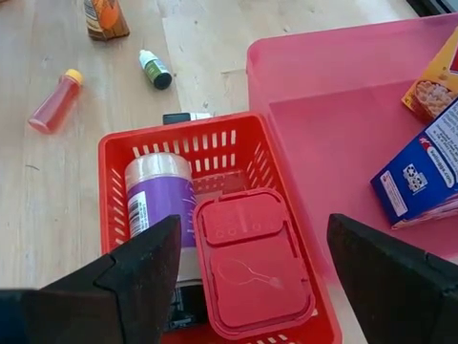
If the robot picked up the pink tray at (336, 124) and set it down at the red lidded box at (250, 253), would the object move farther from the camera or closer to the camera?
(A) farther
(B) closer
(B) closer
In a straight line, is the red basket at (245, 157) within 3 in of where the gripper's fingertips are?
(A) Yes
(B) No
(B) No
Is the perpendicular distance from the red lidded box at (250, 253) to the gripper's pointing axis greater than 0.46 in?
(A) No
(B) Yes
(B) Yes
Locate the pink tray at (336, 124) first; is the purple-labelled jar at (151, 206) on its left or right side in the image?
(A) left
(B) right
(A) left
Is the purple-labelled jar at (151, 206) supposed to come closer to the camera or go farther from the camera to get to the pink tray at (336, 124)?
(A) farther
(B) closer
(A) farther
